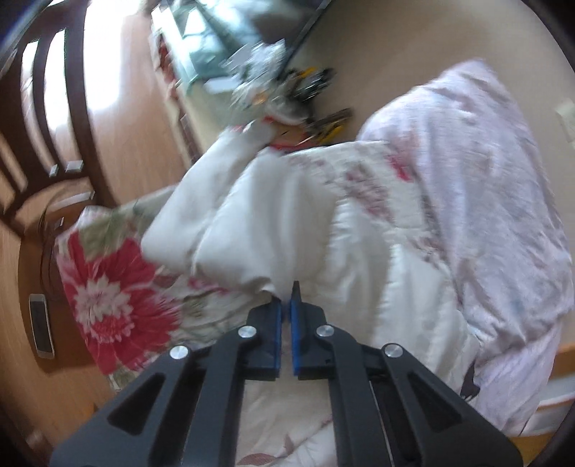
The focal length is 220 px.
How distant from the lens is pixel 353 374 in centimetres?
5.6

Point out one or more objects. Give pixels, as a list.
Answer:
- phone (41, 325)
- floral bedsheet (108, 287)
- jacket (288, 223)

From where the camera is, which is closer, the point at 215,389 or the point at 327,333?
the point at 215,389

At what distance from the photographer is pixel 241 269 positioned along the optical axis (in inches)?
4.28

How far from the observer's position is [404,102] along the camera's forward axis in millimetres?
290

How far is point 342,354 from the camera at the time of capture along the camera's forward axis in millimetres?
65

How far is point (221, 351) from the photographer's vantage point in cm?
6.6

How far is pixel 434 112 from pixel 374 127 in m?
0.113

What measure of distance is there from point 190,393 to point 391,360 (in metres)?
0.069

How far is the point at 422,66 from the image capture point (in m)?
0.314

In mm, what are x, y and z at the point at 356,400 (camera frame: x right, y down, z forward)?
(19, 45, 46)

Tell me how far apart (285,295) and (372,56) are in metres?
0.605

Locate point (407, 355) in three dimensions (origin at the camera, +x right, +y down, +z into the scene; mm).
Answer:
(43, 43, 62)

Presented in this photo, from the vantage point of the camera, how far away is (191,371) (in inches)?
2.40

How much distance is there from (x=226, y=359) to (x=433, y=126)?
1.228ft

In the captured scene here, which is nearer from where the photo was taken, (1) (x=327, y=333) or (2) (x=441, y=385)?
(2) (x=441, y=385)

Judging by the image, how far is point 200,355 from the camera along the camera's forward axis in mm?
68
